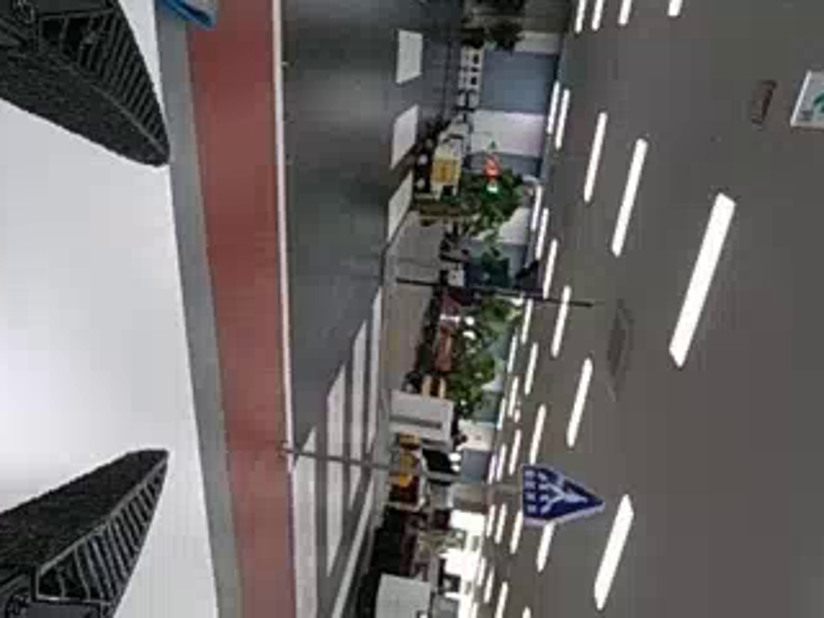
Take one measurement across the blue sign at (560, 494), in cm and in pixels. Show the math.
Physical size ≈ 43.1 cm
Edge pixels: (524, 494), (596, 494)
Size in pixels = 596 - 524 = 72 px
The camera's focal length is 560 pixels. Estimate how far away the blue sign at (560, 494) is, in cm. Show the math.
Distance = focal length * physical size / size in pixels = 560 * 43.1 / 72 = 335.2 cm
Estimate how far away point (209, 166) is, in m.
2.290
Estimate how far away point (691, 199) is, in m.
4.407
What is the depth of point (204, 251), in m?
2.353
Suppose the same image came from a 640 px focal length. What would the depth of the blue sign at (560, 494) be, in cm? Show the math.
Distance = focal length * physical size / size in pixels = 640 * 43.1 / 72 = 383.1 cm
